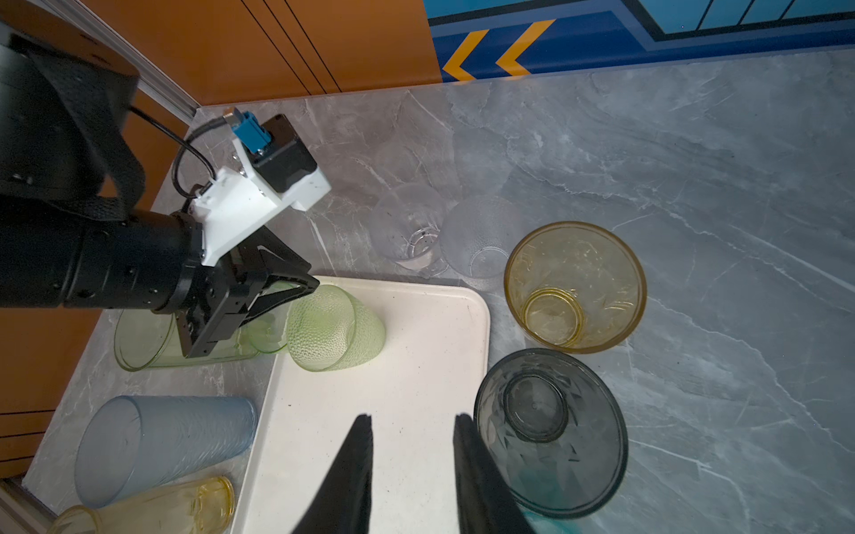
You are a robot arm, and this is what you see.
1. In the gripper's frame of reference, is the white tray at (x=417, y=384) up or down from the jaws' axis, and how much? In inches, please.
7 in down.
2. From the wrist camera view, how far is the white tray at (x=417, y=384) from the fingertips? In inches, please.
About 10 in.
